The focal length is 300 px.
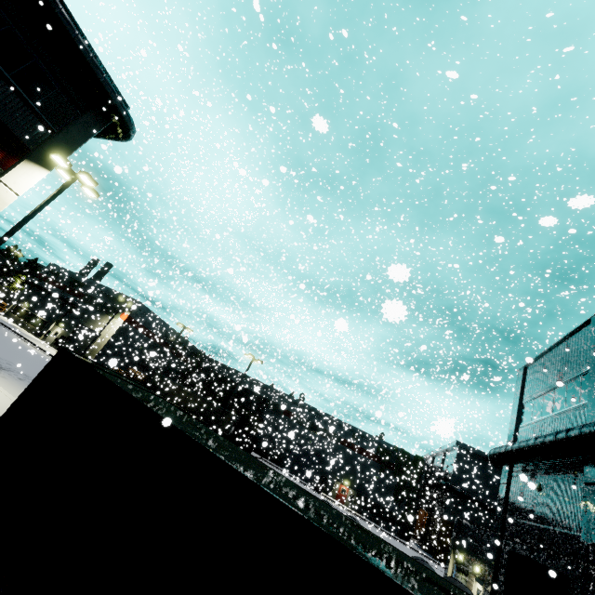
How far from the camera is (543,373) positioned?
17484 millimetres

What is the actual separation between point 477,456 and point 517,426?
3437cm

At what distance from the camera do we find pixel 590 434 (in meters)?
10.1

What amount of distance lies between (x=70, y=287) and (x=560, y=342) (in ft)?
200

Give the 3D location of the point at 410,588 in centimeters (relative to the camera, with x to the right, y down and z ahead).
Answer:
(81, 208, 212)

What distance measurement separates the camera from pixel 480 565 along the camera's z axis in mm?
17328

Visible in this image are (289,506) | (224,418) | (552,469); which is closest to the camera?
(289,506)

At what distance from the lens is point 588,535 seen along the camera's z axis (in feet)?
33.0

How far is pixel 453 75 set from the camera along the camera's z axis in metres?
2.93

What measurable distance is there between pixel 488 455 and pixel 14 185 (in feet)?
95.2

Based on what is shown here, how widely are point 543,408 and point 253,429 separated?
1391 inches

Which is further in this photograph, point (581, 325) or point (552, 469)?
point (581, 325)

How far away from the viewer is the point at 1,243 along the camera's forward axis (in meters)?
13.0

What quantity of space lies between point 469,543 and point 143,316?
149 feet

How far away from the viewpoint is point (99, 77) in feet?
46.2

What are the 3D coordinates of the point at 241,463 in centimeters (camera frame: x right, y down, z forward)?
(-67, 199, 357)

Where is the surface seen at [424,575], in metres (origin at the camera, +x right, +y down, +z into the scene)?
(1.23, 2.70, 2.89)

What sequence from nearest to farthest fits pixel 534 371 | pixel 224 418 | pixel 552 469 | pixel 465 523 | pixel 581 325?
pixel 552 469 → pixel 581 325 → pixel 534 371 → pixel 465 523 → pixel 224 418

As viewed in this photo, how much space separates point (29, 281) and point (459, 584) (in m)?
64.6

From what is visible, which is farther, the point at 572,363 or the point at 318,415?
the point at 318,415

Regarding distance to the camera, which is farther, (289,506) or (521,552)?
(521,552)

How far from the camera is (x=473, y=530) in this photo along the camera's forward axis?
65.1ft

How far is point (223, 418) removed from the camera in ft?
129
